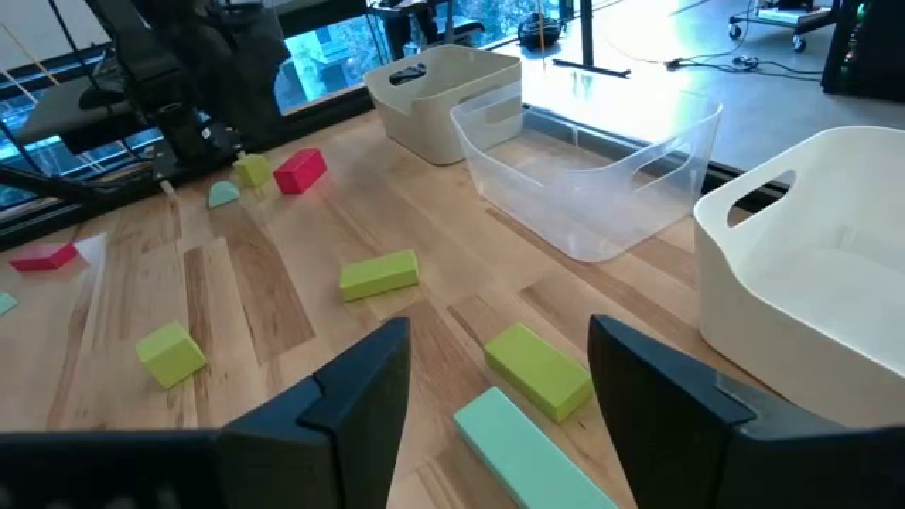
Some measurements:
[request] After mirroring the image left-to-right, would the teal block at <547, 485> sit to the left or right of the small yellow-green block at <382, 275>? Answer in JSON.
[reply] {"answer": "left"}
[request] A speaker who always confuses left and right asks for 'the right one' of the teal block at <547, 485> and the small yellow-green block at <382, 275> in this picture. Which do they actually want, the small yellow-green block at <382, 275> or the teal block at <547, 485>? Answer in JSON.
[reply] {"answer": "the small yellow-green block"}
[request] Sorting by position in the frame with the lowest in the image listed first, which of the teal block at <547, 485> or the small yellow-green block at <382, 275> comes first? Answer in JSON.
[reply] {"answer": "the teal block"}
